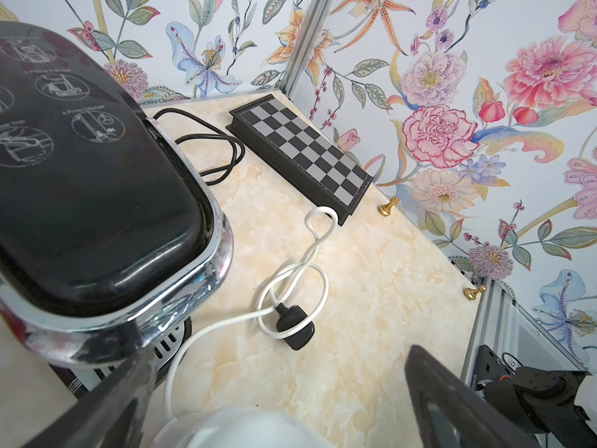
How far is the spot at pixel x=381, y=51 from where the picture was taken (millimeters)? 615 millimeters
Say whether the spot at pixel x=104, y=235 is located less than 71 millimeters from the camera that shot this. Nope
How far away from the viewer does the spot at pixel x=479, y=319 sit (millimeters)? 557 millimeters
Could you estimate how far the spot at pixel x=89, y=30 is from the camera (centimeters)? 34.9 centimeters
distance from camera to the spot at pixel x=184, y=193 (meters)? 0.127 meters
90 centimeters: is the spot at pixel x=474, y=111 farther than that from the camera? Nope
